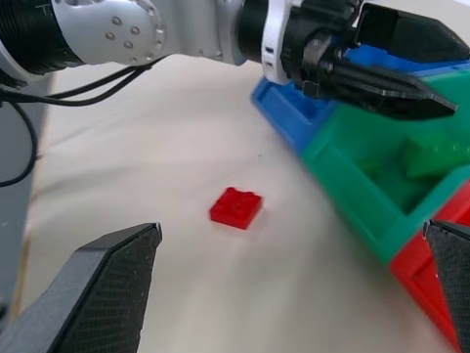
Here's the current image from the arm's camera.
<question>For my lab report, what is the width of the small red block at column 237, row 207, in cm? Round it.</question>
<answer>About 3cm.</answer>
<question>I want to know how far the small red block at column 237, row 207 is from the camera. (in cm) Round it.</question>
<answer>That's 29cm.</answer>
